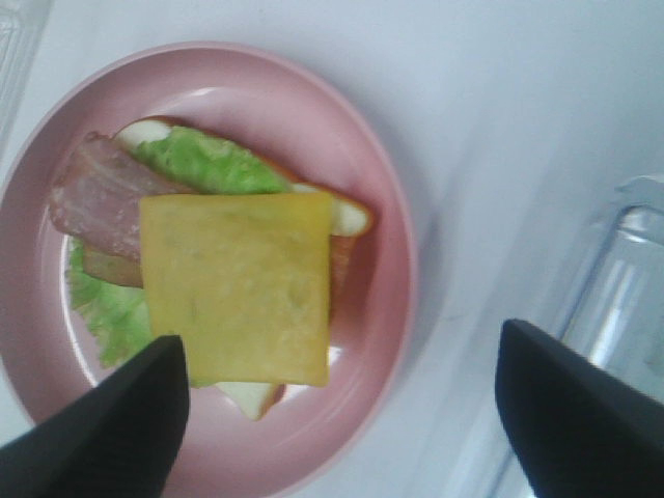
1. Point x=341, y=259 is how far from the camera?
approx. 21.2 centimetres
2. which one closer to camera, point x=177, y=208 or point x=58, y=276?
point x=177, y=208
3. How far from the camera would you say point x=439, y=413 is?
approx. 24.5 centimetres
4. Judging by depth only, is point x=326, y=221 nearer to the viewer than point x=138, y=483? Return a boolean.
false
5. Could you estimate how far point x=243, y=276 is from the camera?
approx. 21.8 centimetres
6. How far off is point x=326, y=221 from point x=341, y=259?
approx. 1.7 centimetres
